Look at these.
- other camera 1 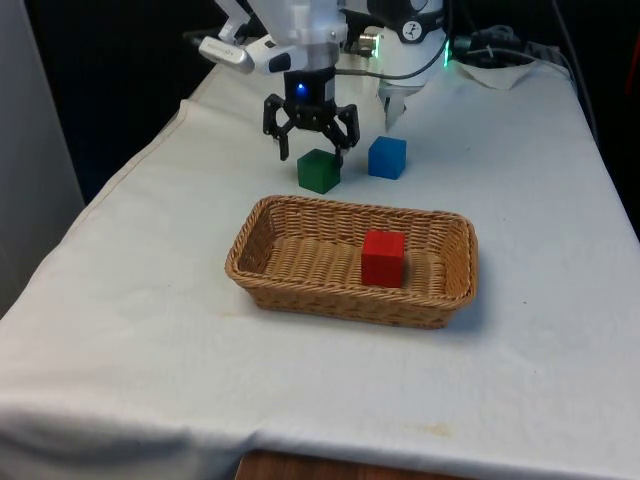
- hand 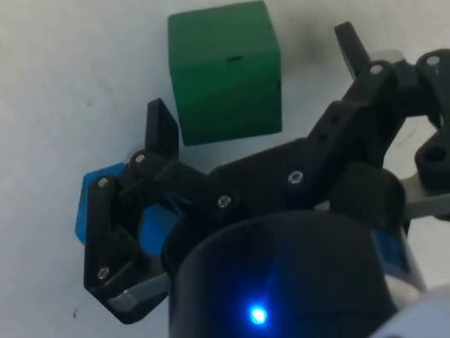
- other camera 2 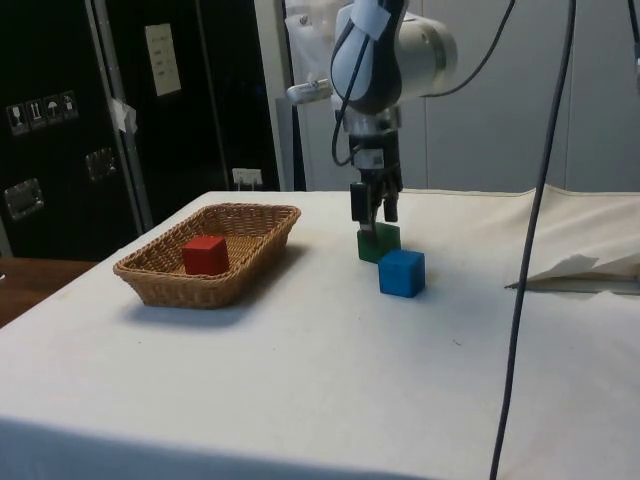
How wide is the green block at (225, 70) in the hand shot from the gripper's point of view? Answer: roughly 4.9 cm
